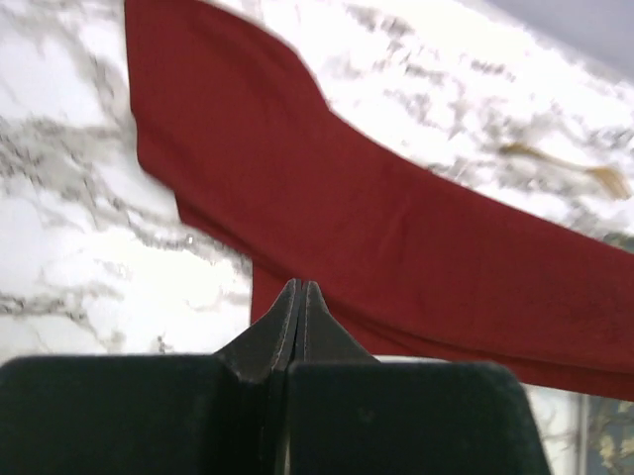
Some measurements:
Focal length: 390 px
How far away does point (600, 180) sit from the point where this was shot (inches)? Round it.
20 in
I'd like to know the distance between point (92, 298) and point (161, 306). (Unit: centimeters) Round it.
6 cm
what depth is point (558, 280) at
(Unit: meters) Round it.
0.44 m
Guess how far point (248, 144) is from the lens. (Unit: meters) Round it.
0.39 m
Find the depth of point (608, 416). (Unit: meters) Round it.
0.45 m
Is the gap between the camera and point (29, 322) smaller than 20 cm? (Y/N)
N
